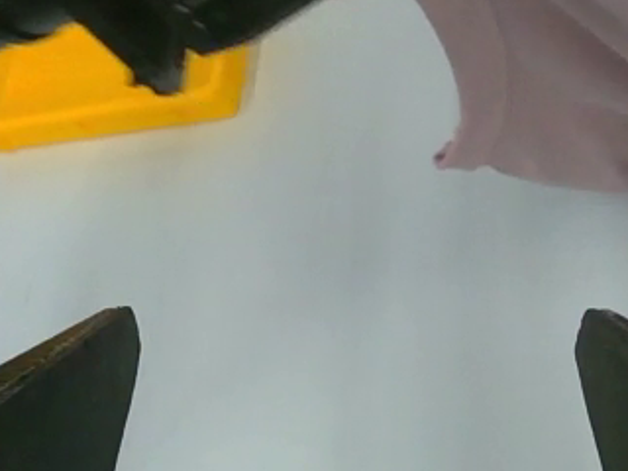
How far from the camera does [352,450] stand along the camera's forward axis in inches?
23.80

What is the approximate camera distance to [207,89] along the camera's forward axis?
0.743 meters

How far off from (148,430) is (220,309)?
124 mm

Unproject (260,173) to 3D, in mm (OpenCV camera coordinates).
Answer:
(-51, -60, 751)

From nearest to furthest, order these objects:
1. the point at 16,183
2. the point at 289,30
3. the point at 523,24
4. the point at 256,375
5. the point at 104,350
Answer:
the point at 104,350, the point at 523,24, the point at 256,375, the point at 289,30, the point at 16,183

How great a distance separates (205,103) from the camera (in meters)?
0.760

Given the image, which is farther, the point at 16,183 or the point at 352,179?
the point at 16,183

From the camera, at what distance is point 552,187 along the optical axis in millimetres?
623

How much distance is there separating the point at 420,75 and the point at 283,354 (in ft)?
0.948

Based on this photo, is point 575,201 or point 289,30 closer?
point 575,201

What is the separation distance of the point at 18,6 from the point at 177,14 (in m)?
0.051

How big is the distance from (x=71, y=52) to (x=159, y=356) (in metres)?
0.430

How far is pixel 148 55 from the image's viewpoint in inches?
9.98

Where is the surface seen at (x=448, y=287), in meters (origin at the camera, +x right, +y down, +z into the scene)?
(0.111, 0.043, 0.626)

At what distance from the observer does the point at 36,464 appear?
0.108m

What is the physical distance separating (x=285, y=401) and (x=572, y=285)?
0.252m

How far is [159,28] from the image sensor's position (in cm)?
25.6

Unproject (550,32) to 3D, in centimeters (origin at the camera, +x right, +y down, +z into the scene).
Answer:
(8.8, -7.5, 27.8)

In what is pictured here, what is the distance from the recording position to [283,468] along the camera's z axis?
622 mm

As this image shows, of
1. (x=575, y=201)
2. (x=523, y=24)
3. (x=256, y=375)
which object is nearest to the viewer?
(x=523, y=24)

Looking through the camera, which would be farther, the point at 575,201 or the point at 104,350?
the point at 575,201

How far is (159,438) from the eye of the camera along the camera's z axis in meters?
0.679

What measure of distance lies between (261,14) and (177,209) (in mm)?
530
